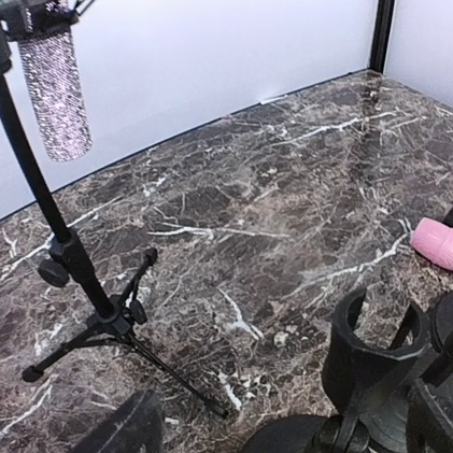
In the tool frame, the microphone at pixel (x=46, y=54) is offset from the fingertips by 6 in left, 4 in up and 6 in forward.
